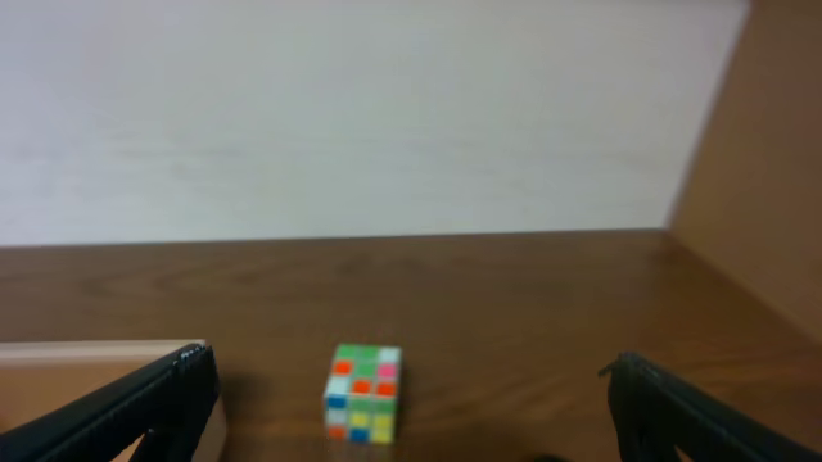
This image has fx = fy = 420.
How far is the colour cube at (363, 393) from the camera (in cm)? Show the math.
Physical size: about 5.6 cm
Endpoints: (326, 390), (396, 396)
Size in the image = sqrt((396 - 326)^2 + (396 - 390)^2) = 70 px
Distance = focal length * physical size / size in the image = 420 * 5.6 / 70 = 33.6 cm
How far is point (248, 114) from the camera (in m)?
0.565
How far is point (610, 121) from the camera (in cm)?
63.7
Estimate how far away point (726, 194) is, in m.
0.617
